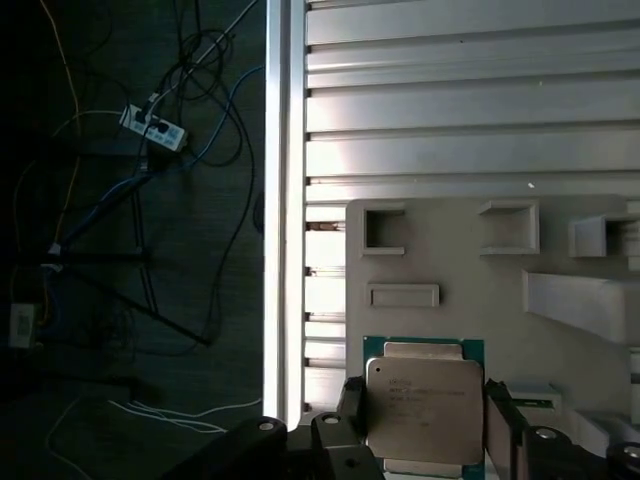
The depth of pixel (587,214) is 30.5 centimetres.
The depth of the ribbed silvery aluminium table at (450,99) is 33.2 centimetres.
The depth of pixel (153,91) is 127.4 centimetres.
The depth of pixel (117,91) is 129.6 centimetres.
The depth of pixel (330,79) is 35.1 centimetres.
